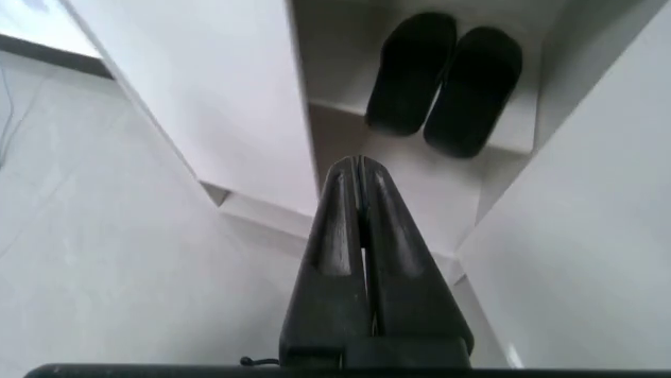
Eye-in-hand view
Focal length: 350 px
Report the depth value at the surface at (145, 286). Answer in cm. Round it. The range from the camera to the surface at (145, 286) is 76 cm.
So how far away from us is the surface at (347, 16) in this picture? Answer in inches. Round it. The surface at (347, 16) sits 22 in from the camera.
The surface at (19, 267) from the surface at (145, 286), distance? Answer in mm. The segment joining the surface at (19, 267) and the surface at (145, 286) has a length of 344 mm.
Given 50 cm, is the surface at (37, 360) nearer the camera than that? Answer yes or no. no
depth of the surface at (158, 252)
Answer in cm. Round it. The z-distance from the camera to the surface at (158, 252) is 80 cm.
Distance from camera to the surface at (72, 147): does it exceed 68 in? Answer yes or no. no
